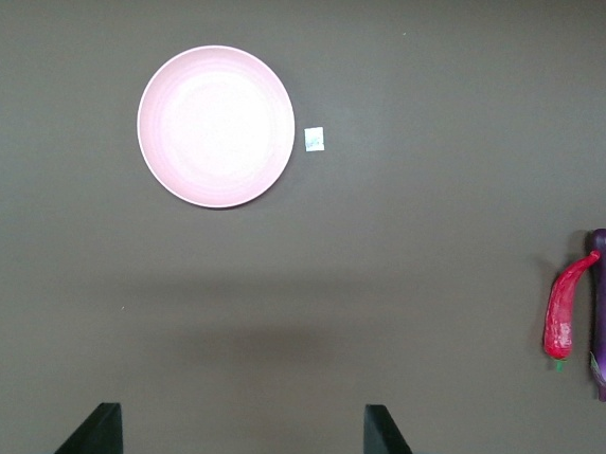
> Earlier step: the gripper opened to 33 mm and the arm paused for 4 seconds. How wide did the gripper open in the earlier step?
33 mm
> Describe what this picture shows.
A pink plate, a small pale square, a red chili pepper and a long purple vegetable lie on a grey surface, with two dark gripper fingers at the bottom edge.
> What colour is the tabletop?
Grey
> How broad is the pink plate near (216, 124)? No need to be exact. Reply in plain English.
20cm
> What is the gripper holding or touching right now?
The gripper isn't holding or touching anything.
